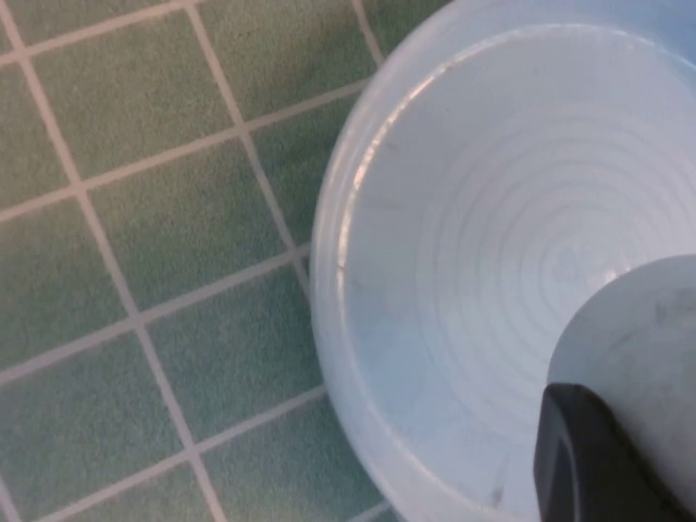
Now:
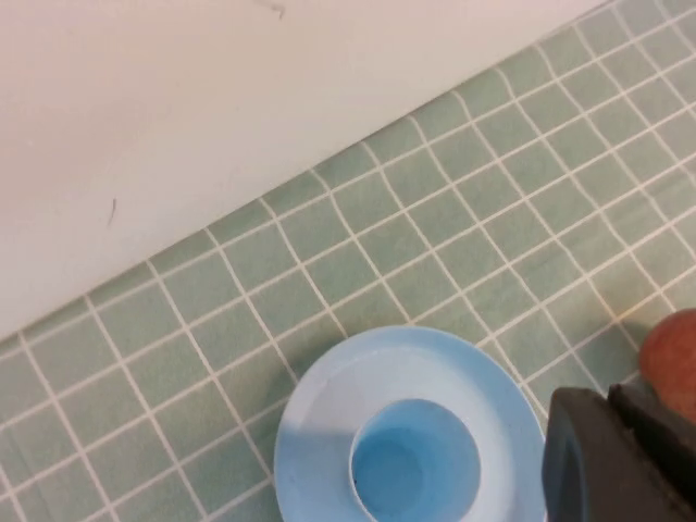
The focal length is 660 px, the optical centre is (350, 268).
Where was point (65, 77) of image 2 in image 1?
out of view
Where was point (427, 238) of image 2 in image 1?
out of view
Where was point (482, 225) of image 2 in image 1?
out of view
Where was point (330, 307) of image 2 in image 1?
out of view
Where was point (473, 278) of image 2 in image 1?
out of view
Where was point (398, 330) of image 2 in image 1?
out of view
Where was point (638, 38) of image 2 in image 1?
out of view
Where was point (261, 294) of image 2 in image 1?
out of view
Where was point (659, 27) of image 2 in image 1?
out of view
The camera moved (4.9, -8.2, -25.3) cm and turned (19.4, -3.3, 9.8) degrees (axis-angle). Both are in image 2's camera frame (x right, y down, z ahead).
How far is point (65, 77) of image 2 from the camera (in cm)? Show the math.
Same point in image 1: out of view, so can't triangulate
Depth: about 30.1 cm
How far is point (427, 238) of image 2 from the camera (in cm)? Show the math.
Same point in image 1: out of view, so can't triangulate
Depth: about 54.4 cm
